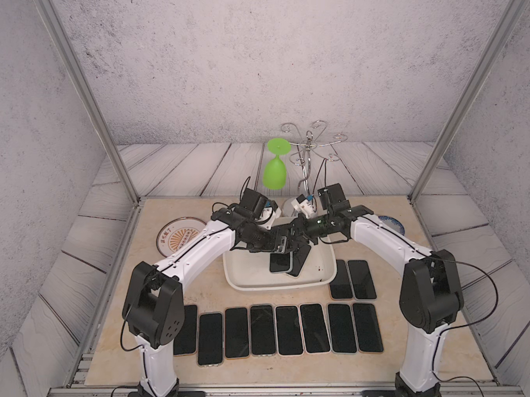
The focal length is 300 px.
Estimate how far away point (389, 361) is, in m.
0.82
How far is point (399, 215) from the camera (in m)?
1.18
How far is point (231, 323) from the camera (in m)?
0.88
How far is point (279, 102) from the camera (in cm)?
96.9
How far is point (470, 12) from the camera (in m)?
0.78
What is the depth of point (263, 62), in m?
0.87
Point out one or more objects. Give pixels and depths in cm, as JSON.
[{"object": "pink case phone in box", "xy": [359, 270], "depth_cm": 100.6}, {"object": "black phone", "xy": [210, 329], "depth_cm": 87.8}, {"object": "dark phone under stack", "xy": [340, 287], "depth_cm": 96.6}]
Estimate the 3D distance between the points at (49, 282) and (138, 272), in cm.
43.6
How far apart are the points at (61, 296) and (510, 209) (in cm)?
125.0
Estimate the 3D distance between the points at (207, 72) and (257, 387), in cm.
91.4
